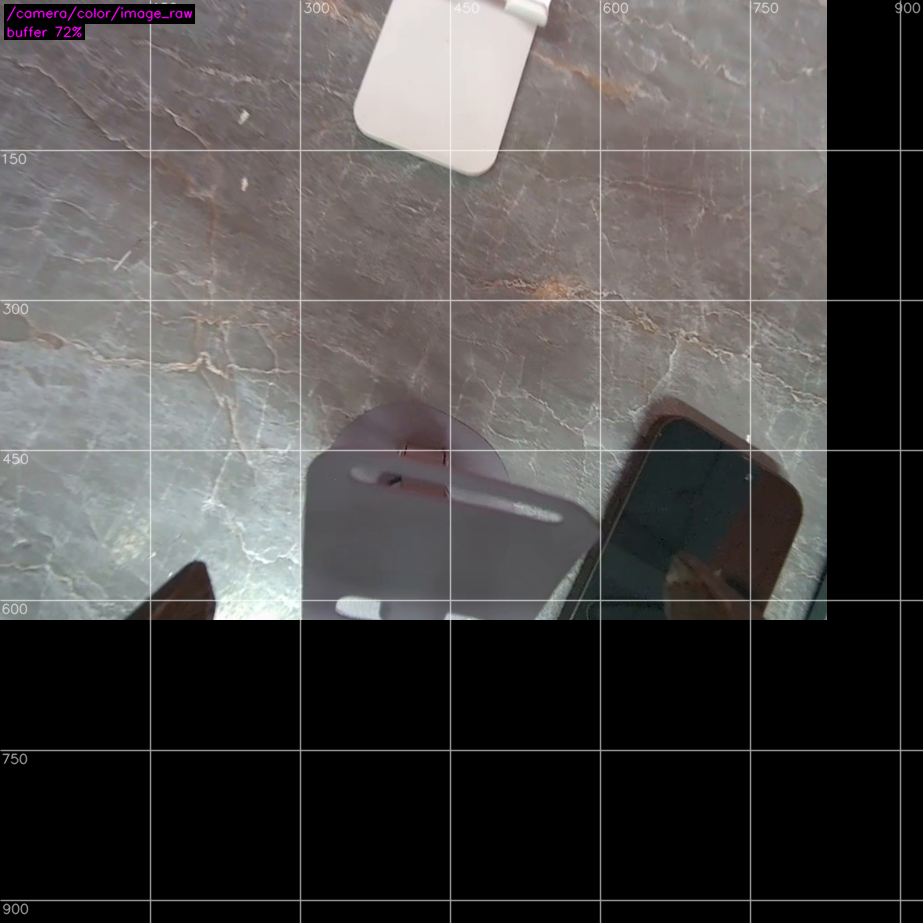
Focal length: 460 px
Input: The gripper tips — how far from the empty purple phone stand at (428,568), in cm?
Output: Right now, the empty purple phone stand at (428,568) is 0.9 cm from the gripper tips.
